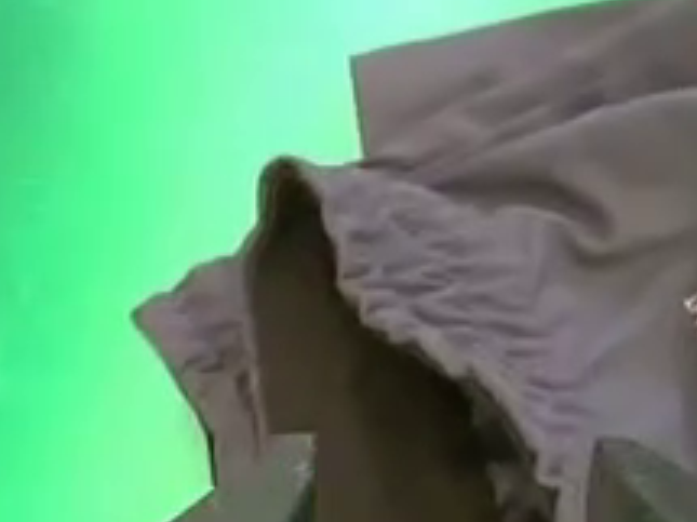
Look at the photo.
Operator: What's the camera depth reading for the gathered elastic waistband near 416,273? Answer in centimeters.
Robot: roughly 21.6 centimetres
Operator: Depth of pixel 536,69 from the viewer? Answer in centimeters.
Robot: roughly 28.3 centimetres
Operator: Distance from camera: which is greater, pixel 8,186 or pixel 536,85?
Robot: pixel 8,186
